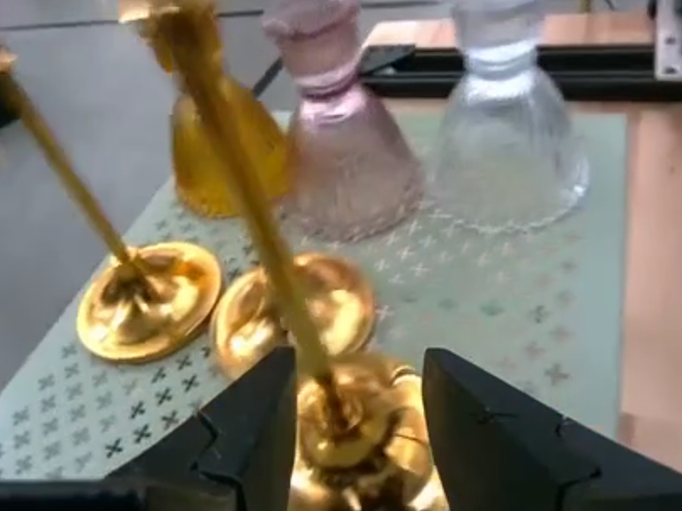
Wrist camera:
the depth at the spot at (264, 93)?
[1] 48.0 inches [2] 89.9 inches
2
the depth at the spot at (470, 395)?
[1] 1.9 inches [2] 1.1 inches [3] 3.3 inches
3
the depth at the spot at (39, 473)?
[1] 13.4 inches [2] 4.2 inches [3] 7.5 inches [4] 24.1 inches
3
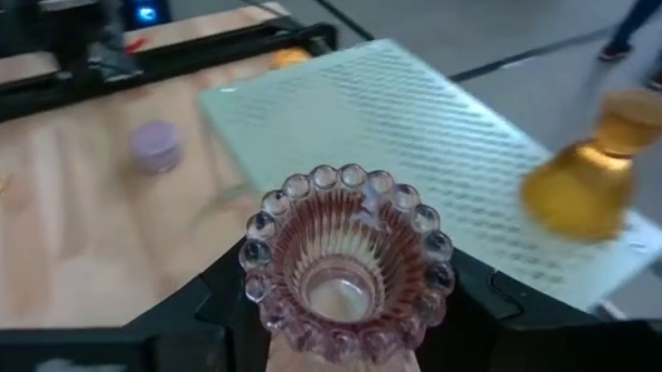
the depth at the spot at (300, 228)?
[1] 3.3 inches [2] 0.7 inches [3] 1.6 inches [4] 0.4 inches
1
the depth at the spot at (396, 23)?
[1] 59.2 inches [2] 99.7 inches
2
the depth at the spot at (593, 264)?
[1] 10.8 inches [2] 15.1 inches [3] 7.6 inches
1
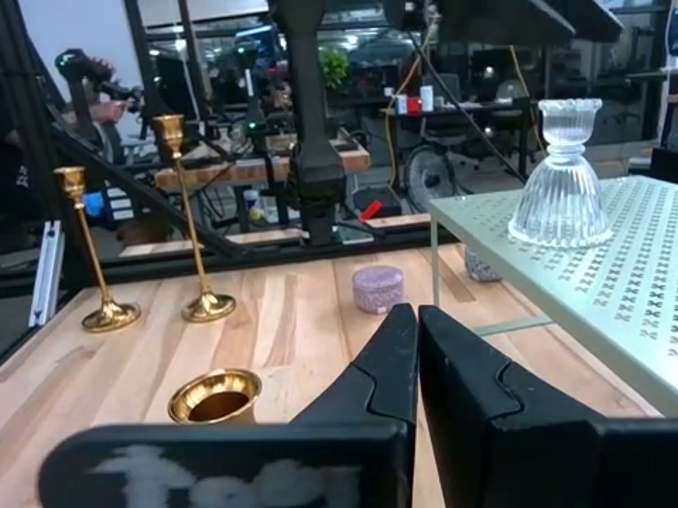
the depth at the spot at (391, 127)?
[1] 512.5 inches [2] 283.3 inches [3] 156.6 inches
3
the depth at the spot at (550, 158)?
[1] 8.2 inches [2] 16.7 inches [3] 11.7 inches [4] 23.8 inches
3
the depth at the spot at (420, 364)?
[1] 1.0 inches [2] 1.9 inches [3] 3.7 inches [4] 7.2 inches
3
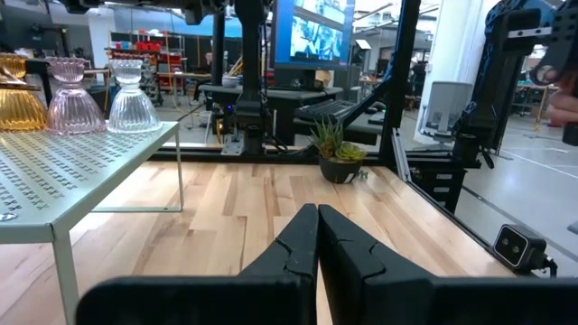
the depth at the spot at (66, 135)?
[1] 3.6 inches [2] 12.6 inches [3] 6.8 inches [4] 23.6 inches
2
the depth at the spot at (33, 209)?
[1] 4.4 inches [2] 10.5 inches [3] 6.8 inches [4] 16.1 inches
3
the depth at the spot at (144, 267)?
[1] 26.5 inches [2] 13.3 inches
2
